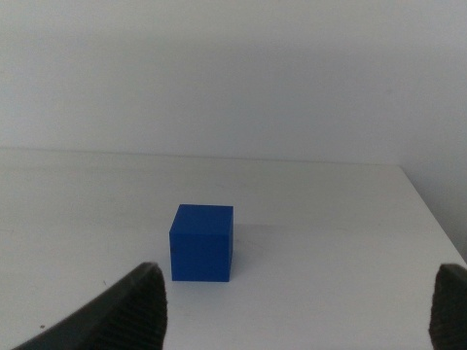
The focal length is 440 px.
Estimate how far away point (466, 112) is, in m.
0.639
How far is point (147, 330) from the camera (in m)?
0.105
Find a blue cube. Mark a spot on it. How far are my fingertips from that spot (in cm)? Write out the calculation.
Where the fingertips would meet: pixel (298, 295), depth: about 11.9 cm
Blue cube: pixel (202, 243), depth: about 37.4 cm
Ahead = object depth - fingertip depth = 37.4 - 11.9 = 25.5 cm
Right of the fingertips: about -6.6 cm
Down from the fingertips: about 2.4 cm
Total distance = sqrt(ahead^2 + right^2 + down^2) = sqrt(25.5^2 + (-6.6)^2 + 2.4^2) = 26.4 cm
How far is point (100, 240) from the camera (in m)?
0.447
